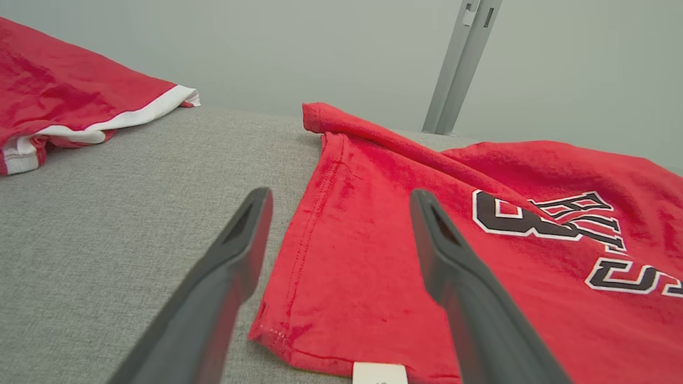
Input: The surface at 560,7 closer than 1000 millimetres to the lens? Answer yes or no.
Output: Yes.
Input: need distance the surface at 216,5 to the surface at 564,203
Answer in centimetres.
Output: roughly 62.6 centimetres
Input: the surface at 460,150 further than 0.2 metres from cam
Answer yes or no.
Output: Yes.
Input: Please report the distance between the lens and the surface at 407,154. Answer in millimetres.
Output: The depth is 326 millimetres.
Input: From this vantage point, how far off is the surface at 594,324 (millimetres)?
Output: Close to 226 millimetres.
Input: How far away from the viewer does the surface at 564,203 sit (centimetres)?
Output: 32.1 centimetres, roughly.
